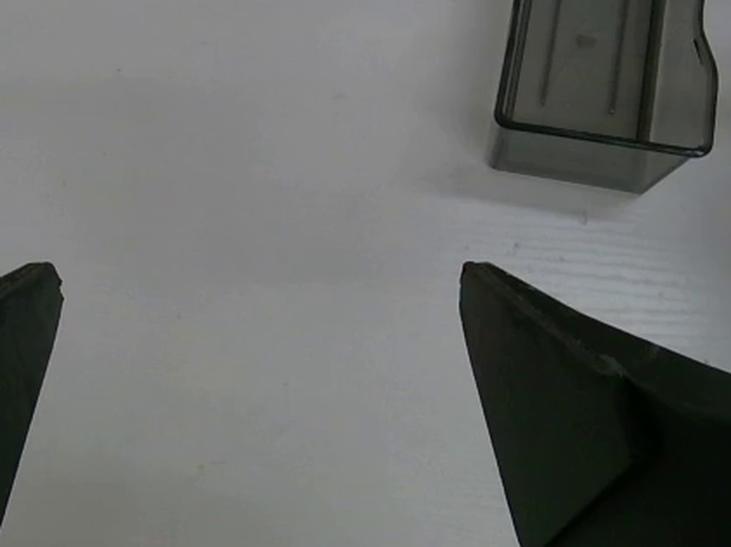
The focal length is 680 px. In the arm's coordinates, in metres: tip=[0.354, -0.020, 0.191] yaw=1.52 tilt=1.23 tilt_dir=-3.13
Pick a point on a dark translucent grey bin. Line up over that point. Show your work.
Dark translucent grey bin: at (608, 89)
Going straight down, the gripper lands at: (335, 363)
Gap right in the image ≈ 0.139 m
Gap up in the image ≈ 0.126 m
Image right, in the arm's axes = (cos(yaw), sin(yaw)) = (cos(1.52), sin(1.52)) = (0.051, 0.999)
Image up, in the arm's axes = (-sin(yaw), cos(yaw)) = (-0.999, 0.051)
Move = gap right × image right + gap up × image up = 0.139 × (0.051, 0.999) + 0.126 × (-0.999, 0.051) = (-0.119, 0.145) m
Goal = tip + move = (0.354, -0.020) + (-0.119, 0.145) = (0.235, 0.125) m
Distance to move = √((-0.119)² + 0.145²) = 0.188 m
Already lined up (within 0.02 m)? 0.188 ≥ 0.02, so no
